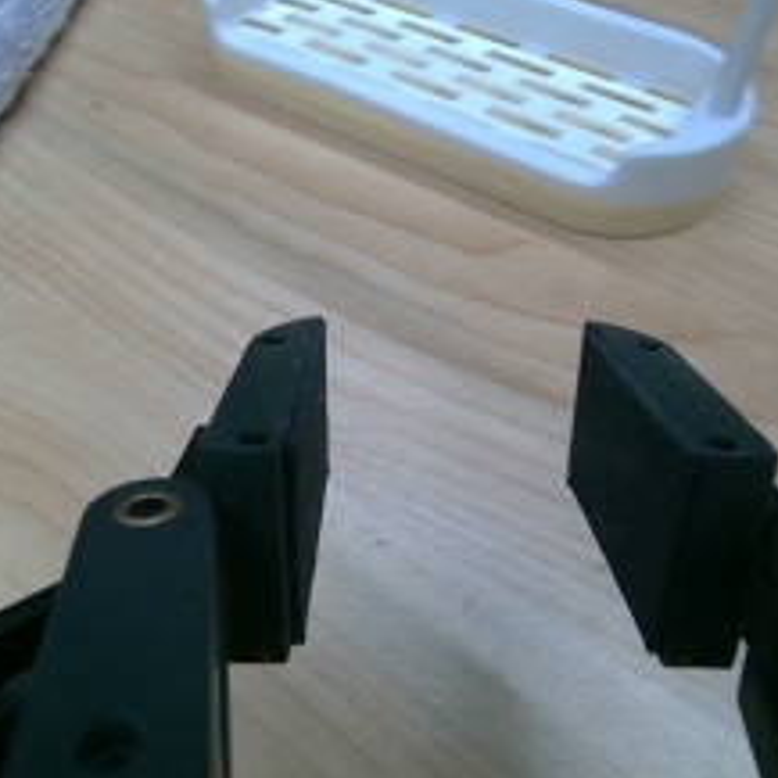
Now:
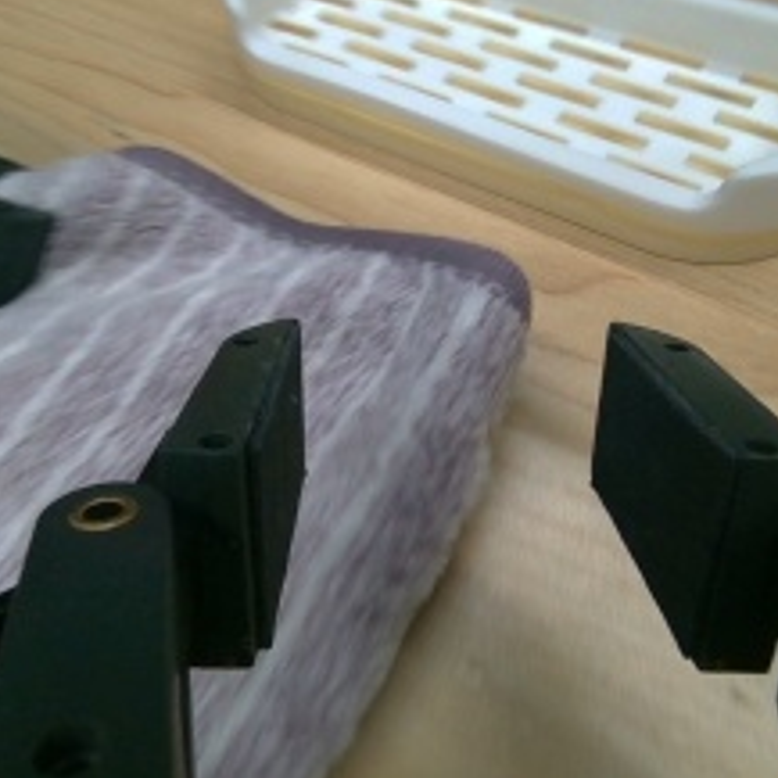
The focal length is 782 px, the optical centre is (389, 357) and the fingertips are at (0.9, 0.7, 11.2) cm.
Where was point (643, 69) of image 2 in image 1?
[564, 77]
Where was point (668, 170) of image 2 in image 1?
[579, 156]
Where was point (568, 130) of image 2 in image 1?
[495, 120]
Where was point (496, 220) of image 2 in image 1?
[428, 193]
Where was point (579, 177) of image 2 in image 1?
[501, 156]
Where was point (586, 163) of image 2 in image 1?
[508, 145]
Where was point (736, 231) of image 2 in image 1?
[633, 206]
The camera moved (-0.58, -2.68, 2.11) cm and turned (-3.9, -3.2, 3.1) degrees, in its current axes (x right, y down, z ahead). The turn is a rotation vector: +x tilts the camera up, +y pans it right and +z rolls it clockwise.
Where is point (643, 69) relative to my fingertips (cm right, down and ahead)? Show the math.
Match in image 1: (564, 77)
Lens distortion: small
Without the rotation = (564, 77) rotated by (3.9, 3.2, -3.1) degrees = (598, 0)
Parallax in y = 0 - 69 = -69 px
Pixels from centre = 0 - 357 = -357 px
Depth = (focal length * move down - pixels from centre * move ahead) / parallax = (782 * (-2.68) - (-357) * 2.11) / (-69) = (-2095.76 - (-753.27)) / (-69) = -1342.49 / (-69) = 19.5 cm
Right of the camera = (x - centre x) * depth / focal length = (643 - 389) * 19.5 / 782 = 6.3 cm
Down from the camera = (y - centre y) * depth / focal length = (69 - 357) * 19.5 / 782 = -7.2 cm
From the fingertips = (right, down, depth) - fingertips = (6.3, -7.2, 19.5) - (0.9, 0.7, 11.2) = (5.4, -7.9, 8.3) cm
Between the fingers? no
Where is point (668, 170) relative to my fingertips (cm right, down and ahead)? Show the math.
Match in image 1: (579, 156)
Lens distortion: small
Without the rotation = (579, 156) rotated by (3.9, 3.2, -3.1) degrees = (617, 83)
Parallax in y = 83 - 170 = -87 px
Pixels from centre = 83 - 357 = -274 px
Depth = (focal length * move down - pixels from centre * move ahead) / parallax = (782 * (-2.68) - (-274) * 2.11) / (-87) = (-2095.76 - (-578.14)) / (-87) = -1517.62 / (-87) = 17.4 cm
Right of the camera = (x - centre x) * depth / focal length = (668 - 389) * 17.4 / 782 = 6.2 cm
Down from the camera = (y - centre y) * depth / focal length = (170 - 357) * 17.4 / 782 = -4.2 cm
From the fingertips = (right, down, depth) - fingertips = (6.2, -4.2, 17.4) - (0.9, 0.7, 11.2) = (5.3, -4.9, 6.2) cm
Between the fingers? no
